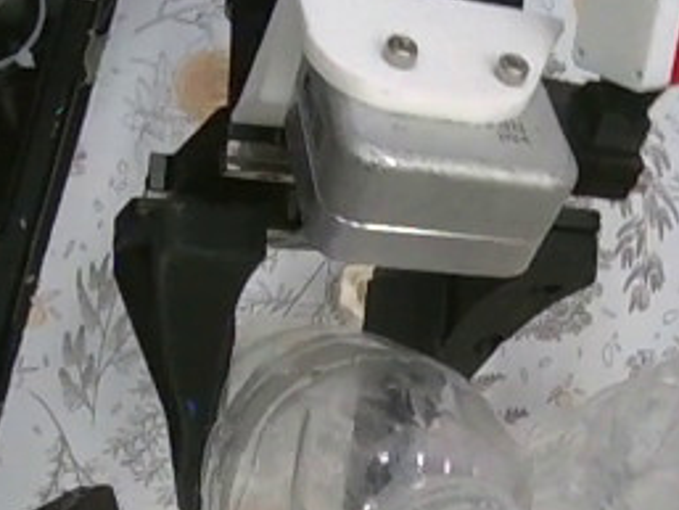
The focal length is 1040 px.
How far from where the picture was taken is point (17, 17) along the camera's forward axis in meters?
0.470

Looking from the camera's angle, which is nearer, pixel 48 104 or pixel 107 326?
pixel 107 326

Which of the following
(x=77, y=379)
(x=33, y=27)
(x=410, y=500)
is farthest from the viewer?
(x=33, y=27)

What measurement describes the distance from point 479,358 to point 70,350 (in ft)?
0.783

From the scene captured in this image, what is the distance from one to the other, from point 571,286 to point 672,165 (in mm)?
311

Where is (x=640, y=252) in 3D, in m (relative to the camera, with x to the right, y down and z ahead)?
(0.148, -0.001, 0.505)

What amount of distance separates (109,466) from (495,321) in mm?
239

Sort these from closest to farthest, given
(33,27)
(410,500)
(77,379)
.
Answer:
(410,500), (77,379), (33,27)

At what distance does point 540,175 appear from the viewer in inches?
6.64

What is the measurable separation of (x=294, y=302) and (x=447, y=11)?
0.299m

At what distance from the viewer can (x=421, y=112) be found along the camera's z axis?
0.169 meters

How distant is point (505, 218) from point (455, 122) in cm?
1.8

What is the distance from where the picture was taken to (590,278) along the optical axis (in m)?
0.238

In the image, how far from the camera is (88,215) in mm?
476

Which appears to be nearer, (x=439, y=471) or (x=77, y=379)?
(x=439, y=471)

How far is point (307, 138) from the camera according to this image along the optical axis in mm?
179

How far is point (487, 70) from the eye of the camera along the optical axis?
176 millimetres

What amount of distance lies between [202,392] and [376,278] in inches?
3.01

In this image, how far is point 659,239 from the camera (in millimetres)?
508

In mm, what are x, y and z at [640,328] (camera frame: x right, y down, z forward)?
(145, 36, 492)

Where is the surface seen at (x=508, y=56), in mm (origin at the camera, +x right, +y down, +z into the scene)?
(28, -33, 177)

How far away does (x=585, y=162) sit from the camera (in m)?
0.181

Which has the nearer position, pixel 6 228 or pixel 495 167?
pixel 495 167
